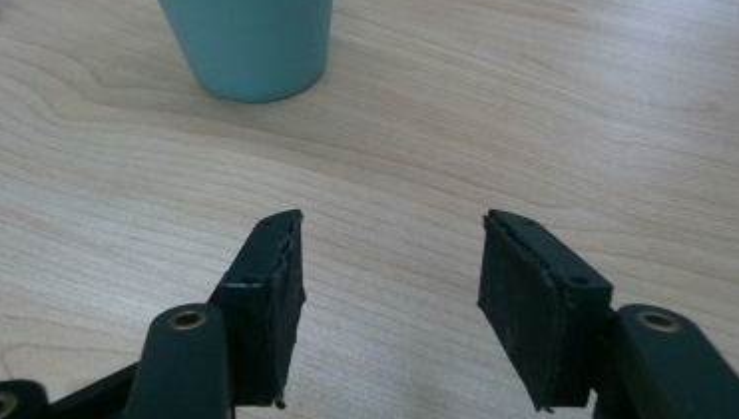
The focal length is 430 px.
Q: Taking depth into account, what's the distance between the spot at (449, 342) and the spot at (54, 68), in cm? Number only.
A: 22.6
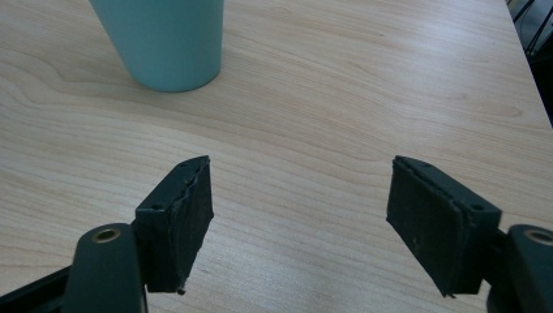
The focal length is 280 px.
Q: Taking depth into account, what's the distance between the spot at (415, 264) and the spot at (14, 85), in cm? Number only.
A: 27.3
